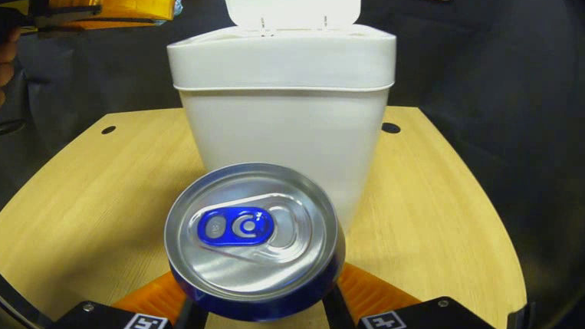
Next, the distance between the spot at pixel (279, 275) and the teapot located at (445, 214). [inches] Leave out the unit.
not in view
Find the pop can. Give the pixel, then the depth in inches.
(252, 240), 3.5 inches
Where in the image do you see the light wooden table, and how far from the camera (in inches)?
(91, 194), 16.3 inches
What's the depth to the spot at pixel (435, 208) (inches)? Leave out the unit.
14.9
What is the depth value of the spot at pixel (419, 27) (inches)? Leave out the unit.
15.4
